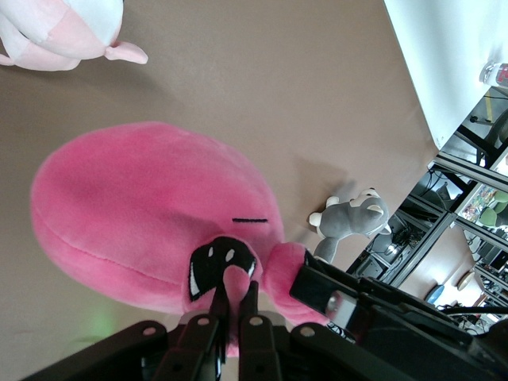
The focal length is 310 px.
Moving straight from the camera at a steady speed, which of the pink toy at (151, 210) or the ear at (122, 51) would be reached later?
A) the ear B) the pink toy
Answer: A) the ear
Moving your eyes upward from the bottom of the picture, which do you hit first: the pink toy at (151, 210) or the ear at (122, 51)?
A) the pink toy B) the ear
Answer: A) the pink toy
Does the ear at (122, 51) miss out on being the less distant of it and the pink toy at (151, 210) from the lens?
A) no B) yes
Answer: B) yes
